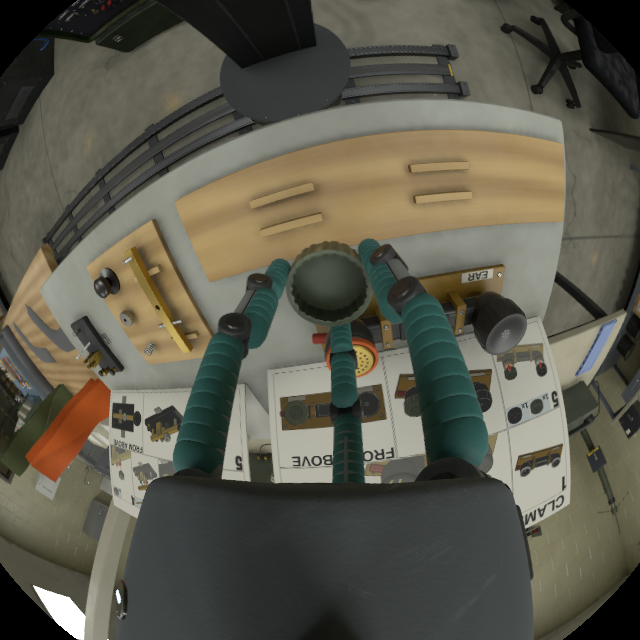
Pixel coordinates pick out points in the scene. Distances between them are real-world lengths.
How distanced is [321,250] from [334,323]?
56 millimetres

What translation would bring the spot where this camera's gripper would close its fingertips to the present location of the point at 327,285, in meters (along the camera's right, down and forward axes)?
(-0.001, -0.004, 0.012)

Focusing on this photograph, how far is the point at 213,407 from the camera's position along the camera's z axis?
2.64 inches

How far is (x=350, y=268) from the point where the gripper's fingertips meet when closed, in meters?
0.02

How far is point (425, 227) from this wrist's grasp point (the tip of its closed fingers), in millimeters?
123

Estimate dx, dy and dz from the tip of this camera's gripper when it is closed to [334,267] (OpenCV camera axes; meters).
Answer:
(0.003, -0.016, 0.004)

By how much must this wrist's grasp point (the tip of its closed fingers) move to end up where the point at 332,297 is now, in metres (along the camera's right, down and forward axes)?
(0.003, 0.004, 0.018)

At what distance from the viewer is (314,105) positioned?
21.70 inches

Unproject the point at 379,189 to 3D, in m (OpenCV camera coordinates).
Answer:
(0.053, -0.115, 0.189)

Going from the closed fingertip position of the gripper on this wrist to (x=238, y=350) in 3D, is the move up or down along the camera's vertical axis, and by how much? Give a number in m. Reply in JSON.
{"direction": "down", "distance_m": 0.034}

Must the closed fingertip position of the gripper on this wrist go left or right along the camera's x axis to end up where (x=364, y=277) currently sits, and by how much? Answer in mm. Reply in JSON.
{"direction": "right", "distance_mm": 24}

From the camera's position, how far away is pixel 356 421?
0.12 meters

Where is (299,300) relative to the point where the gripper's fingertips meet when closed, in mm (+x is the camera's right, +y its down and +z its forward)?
(-22, 7, 12)

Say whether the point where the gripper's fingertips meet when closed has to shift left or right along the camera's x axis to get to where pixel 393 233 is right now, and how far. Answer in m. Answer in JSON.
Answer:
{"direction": "right", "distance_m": 0.063}

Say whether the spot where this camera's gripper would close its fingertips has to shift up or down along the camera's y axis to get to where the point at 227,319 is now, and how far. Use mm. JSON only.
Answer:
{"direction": "down", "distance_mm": 21}

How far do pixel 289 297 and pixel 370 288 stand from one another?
56 millimetres

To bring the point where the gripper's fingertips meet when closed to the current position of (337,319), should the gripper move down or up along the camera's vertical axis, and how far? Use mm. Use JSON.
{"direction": "down", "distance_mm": 21}

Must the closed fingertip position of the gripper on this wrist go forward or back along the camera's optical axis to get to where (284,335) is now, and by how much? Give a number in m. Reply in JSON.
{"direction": "forward", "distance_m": 0.136}

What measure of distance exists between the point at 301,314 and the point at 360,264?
2.18 inches

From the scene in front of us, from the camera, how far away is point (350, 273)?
0.17m
